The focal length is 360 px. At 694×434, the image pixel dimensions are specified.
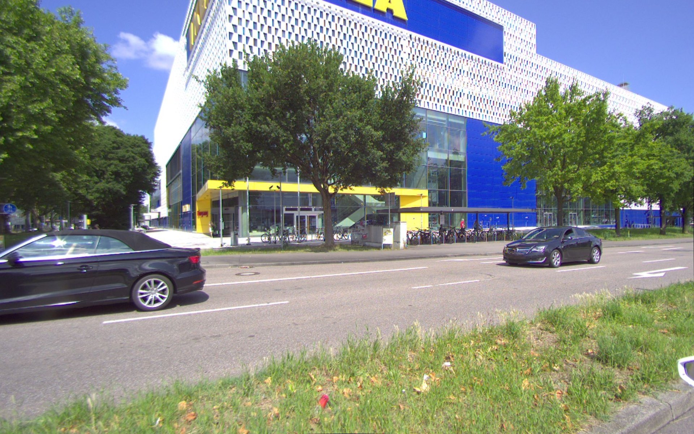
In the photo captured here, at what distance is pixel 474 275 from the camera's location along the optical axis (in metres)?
9.32

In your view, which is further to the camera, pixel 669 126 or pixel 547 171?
pixel 669 126

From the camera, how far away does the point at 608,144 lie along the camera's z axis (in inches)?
1189

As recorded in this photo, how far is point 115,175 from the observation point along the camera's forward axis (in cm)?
5817

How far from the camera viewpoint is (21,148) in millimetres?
22350

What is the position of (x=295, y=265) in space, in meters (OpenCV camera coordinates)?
(-1.90, 1.51, 12.34)

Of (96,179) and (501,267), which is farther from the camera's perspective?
(96,179)

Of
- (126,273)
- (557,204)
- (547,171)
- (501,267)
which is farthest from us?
(557,204)

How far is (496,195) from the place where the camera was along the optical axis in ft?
176

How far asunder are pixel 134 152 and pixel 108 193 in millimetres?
7530

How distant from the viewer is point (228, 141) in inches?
679

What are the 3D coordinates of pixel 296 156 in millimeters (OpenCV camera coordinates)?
(-2803, -3235, 18956)

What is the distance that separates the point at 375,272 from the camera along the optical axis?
32.9ft

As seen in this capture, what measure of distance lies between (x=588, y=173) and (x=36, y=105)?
139 ft

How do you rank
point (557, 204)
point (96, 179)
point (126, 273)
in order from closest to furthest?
point (126, 273), point (557, 204), point (96, 179)

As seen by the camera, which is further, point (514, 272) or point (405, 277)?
point (514, 272)

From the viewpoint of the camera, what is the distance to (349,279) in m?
8.87

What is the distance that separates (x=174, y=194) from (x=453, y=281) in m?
74.2

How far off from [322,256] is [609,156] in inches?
1132

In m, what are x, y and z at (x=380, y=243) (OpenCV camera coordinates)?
(1.81, 1.38, 21.17)

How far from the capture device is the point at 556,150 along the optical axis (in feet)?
111

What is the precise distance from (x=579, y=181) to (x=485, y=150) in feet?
72.3

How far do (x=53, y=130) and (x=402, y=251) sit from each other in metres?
22.7
